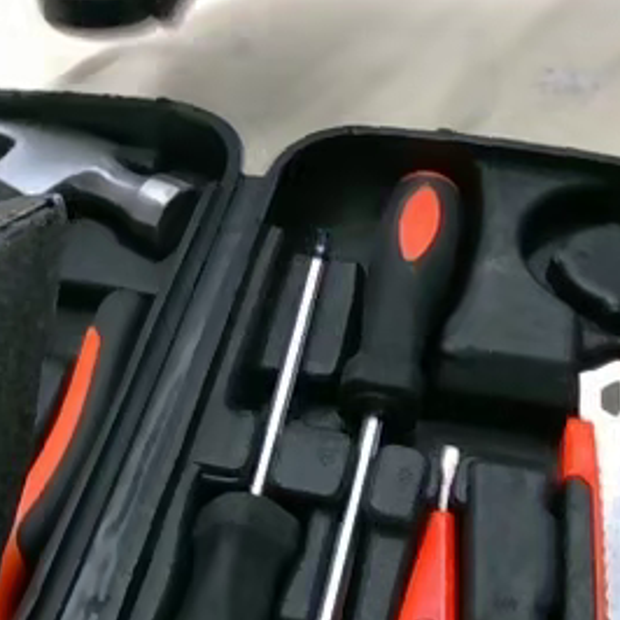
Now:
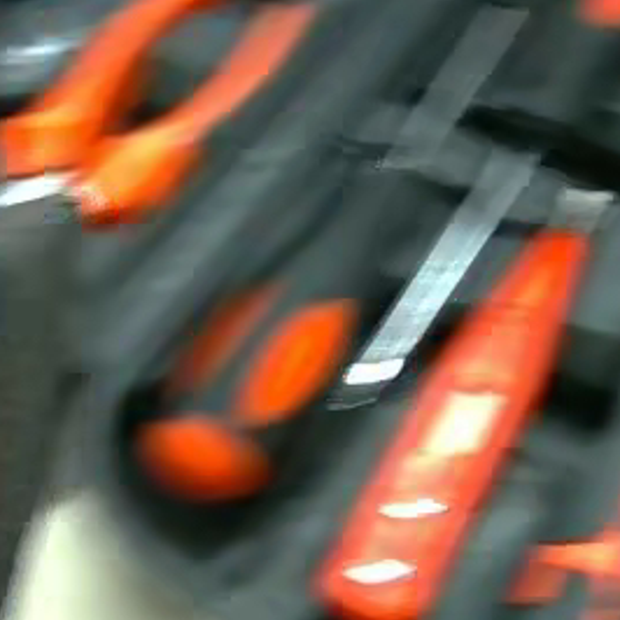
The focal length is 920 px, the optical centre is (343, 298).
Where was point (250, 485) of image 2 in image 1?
out of view
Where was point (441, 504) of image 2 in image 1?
out of view
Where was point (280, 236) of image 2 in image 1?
out of view
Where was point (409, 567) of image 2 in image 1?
out of view
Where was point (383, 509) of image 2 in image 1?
out of view
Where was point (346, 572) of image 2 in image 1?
out of view
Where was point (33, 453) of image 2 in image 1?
on the gripper
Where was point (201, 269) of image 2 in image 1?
out of view
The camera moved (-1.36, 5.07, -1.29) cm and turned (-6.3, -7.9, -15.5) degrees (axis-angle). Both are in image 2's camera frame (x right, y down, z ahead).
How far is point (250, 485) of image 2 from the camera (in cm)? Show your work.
In image 1: out of view, so can't triangulate
Depth ≈ 18.6 cm
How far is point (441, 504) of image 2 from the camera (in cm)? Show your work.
In image 1: out of view, so can't triangulate
Depth ≈ 18.5 cm
